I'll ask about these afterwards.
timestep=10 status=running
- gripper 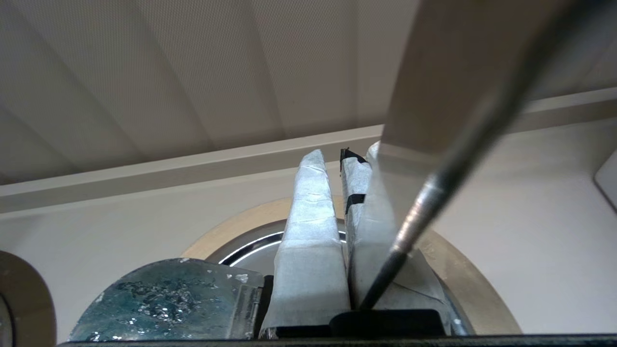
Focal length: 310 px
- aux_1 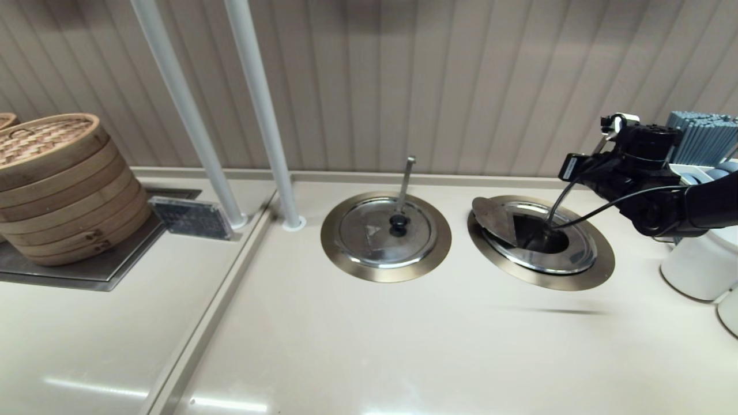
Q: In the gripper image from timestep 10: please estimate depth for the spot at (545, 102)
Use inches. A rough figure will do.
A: approx. 12 inches
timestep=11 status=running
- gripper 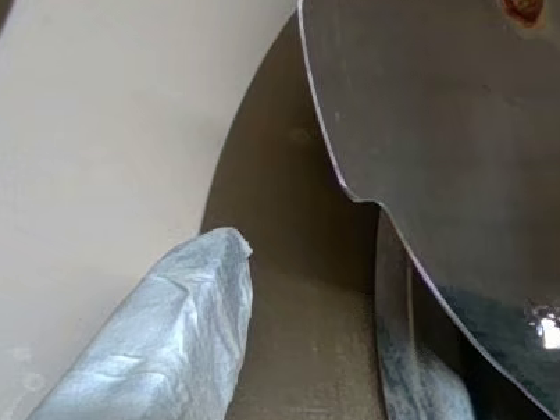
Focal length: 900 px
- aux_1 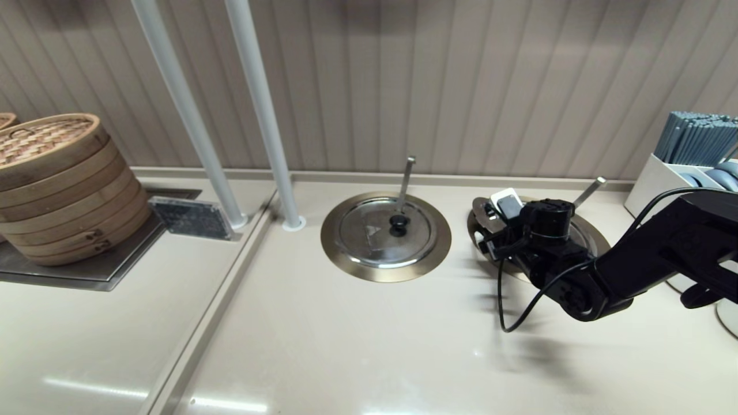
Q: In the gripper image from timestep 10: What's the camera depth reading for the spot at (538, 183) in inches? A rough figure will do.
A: approx. 11 inches
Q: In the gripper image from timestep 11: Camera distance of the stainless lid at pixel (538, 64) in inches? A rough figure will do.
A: approx. 6 inches
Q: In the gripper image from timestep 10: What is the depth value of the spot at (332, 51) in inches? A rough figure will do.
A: approx. 9 inches
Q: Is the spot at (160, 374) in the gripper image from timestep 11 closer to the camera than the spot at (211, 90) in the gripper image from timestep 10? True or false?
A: true
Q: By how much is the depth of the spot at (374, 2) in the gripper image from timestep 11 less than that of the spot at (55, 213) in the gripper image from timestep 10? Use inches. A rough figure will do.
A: 6 inches
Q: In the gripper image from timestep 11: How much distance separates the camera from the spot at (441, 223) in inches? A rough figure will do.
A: approx. 6 inches
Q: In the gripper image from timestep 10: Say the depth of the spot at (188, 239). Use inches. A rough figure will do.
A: approx. 11 inches
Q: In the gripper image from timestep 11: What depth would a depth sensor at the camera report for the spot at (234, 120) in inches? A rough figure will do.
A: approx. 7 inches
